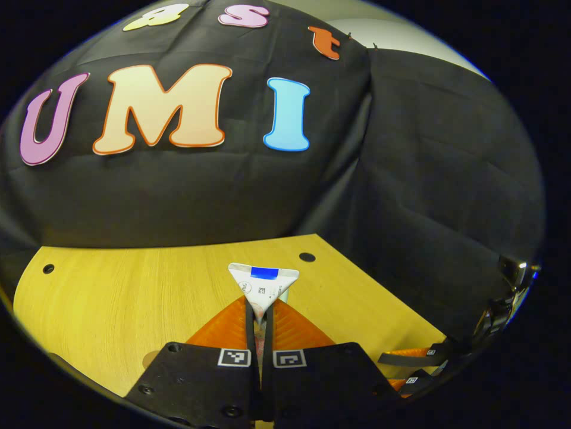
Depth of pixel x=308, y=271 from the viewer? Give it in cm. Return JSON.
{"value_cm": 54}
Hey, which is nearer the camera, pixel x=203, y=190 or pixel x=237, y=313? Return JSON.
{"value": "pixel x=237, y=313"}
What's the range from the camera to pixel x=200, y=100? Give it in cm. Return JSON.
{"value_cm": 36}
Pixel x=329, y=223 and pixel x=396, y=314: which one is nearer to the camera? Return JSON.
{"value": "pixel x=396, y=314"}
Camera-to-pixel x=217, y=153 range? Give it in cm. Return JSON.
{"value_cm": 45}
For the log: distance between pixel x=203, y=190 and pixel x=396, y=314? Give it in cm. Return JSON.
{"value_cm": 68}
